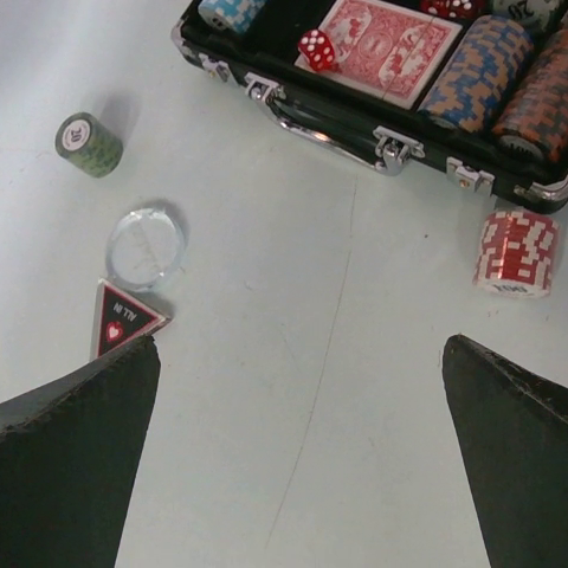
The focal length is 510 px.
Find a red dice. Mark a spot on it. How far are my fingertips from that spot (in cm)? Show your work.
Where the fingertips would meet: pixel (297, 346), depth ~ 14.9 cm
Red dice: pixel (315, 42), depth ~ 32.4 cm
Forward = object depth - fingertip depth = 32.4 - 14.9 = 17.5 cm
Right of the fingertips ~ 1.0 cm
Down from the fingertips ~ -17.3 cm
Distance = sqrt(forward**2 + right**2 + down**2) = sqrt(17.5**2 + 1.0**2 + (-17.3)**2) = 24.6 cm
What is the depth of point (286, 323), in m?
0.333
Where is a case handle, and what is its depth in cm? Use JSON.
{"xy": [398, 148], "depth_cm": 29.7}
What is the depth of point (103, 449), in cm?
10.9
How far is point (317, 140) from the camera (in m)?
0.352
